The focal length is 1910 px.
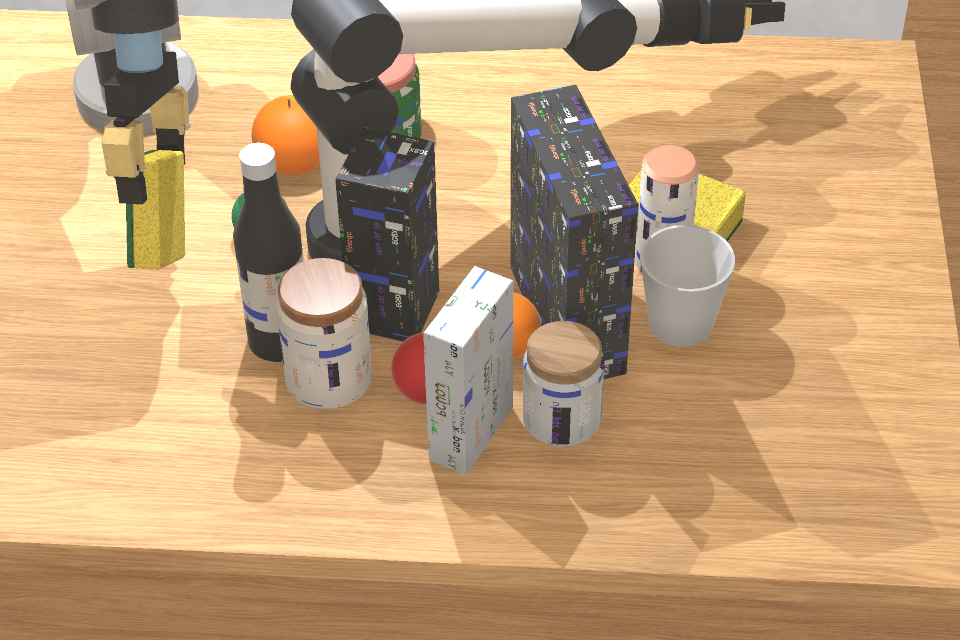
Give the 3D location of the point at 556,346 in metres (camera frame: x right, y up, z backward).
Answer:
(0.066, -0.023, -1.654)

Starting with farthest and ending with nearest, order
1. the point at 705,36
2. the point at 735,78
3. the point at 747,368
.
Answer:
1. the point at 735,78
2. the point at 705,36
3. the point at 747,368

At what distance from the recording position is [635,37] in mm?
1886

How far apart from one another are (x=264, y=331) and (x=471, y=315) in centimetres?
25.1

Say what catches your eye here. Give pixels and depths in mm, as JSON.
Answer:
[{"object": "sponge", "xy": [158, 214], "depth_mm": 1737}, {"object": "can", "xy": [666, 192], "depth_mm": 1759}]

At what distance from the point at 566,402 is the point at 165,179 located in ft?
1.393

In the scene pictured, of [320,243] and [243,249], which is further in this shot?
[320,243]

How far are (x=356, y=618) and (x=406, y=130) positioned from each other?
0.940 metres

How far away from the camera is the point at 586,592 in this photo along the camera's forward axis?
8.810ft

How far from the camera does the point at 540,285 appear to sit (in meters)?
1.751

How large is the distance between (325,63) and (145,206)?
0.213 m

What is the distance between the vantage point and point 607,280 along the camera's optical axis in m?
1.664

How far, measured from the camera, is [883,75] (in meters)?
2.059

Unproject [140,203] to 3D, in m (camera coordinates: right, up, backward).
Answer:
(-0.304, 0.104, -1.710)

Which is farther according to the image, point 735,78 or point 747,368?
point 735,78

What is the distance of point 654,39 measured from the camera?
1.899 metres

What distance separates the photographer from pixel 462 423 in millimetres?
1633

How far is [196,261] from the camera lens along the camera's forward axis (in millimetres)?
1871
